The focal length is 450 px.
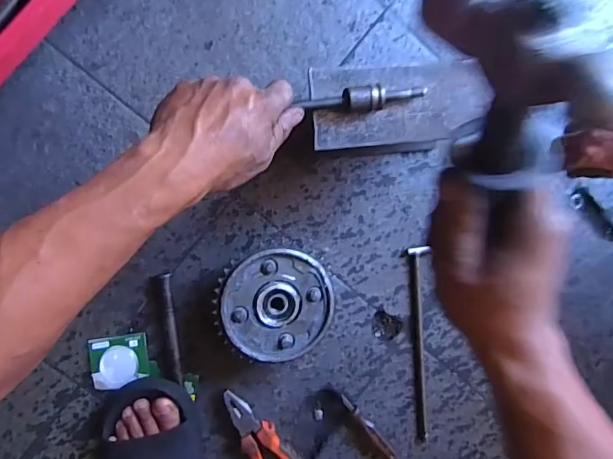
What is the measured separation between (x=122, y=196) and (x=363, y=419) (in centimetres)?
45.4

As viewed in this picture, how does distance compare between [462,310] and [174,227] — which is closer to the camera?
[462,310]

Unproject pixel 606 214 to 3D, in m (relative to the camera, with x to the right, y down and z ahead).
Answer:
(0.412, -0.021, 0.665)

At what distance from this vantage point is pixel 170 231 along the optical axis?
1.741ft

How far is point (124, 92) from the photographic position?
505mm

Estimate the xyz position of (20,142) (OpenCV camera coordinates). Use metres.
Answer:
(-0.322, -0.099, 0.480)

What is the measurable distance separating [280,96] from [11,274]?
232 millimetres

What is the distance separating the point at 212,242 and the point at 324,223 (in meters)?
0.14

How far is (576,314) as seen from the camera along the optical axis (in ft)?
2.22

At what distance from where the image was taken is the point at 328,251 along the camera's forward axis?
58.2 cm

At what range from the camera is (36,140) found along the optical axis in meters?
0.49

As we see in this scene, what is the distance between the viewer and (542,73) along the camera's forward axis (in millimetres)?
187

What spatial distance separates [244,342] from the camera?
1.664 feet

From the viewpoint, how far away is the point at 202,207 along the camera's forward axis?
53.9cm

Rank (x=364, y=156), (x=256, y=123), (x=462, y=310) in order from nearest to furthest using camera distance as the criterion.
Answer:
(x=462, y=310)
(x=256, y=123)
(x=364, y=156)

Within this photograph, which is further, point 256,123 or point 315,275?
point 315,275

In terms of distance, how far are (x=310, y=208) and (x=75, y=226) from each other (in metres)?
0.33

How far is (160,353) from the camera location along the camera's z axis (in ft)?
1.77

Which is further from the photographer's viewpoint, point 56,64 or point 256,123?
point 56,64

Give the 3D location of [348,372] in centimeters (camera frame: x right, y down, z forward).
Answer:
(5.4, 19.0, 60.5)

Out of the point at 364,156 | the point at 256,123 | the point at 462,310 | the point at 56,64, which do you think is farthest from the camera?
the point at 364,156

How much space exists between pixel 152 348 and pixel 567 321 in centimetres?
57.6

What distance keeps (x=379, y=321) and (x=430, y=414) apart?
5.94 inches
